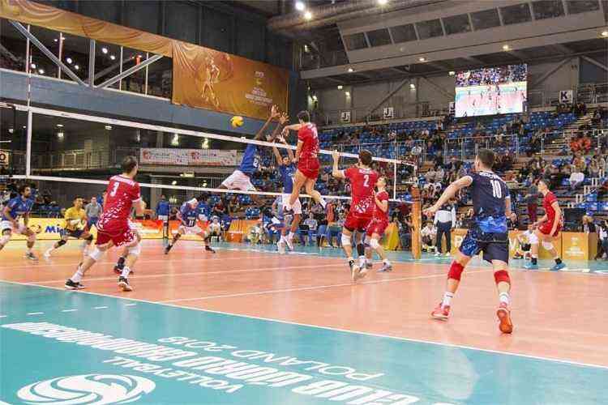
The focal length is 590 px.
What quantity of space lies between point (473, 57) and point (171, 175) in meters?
18.5

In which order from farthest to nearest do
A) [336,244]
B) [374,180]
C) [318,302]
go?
[336,244]
[374,180]
[318,302]

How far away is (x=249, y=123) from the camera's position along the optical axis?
34.9m

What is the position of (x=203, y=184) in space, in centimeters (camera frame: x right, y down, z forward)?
(-637, -115, 3738)

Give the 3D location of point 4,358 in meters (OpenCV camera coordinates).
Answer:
(-1.84, 0.96, 3.63)

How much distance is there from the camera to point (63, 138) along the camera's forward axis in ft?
129

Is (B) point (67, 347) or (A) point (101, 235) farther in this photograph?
(A) point (101, 235)

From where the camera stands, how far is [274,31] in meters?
34.8

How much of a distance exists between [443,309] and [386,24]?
92.9 feet

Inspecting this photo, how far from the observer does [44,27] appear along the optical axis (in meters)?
26.2

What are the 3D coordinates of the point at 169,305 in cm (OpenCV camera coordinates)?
(-140, 107, 613)

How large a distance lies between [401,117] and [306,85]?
6903mm

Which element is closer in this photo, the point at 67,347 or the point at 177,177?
the point at 67,347

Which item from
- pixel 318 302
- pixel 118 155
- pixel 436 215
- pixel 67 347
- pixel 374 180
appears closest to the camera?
pixel 67 347

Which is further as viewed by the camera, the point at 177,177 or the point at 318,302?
the point at 177,177

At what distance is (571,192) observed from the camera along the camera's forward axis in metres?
22.7

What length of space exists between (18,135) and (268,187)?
66.6 feet

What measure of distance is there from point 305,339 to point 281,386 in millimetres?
1320

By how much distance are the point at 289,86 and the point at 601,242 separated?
23505 millimetres

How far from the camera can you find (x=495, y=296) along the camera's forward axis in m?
7.66

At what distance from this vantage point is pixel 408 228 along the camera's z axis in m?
22.1

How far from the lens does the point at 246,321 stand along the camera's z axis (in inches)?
205

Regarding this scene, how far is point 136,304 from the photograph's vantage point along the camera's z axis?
6.13 meters
